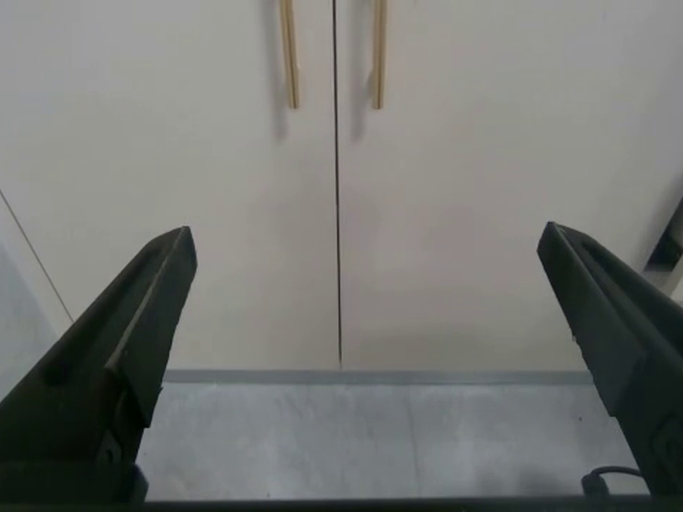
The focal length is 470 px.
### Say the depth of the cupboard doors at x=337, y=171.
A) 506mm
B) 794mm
A)

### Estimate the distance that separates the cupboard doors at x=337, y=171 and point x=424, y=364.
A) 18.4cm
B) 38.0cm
B)

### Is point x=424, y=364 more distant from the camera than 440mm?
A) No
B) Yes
B)

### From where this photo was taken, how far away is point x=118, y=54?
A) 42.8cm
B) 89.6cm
A)

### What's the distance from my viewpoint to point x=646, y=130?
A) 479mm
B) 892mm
A)

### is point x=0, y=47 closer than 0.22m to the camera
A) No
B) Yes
A)

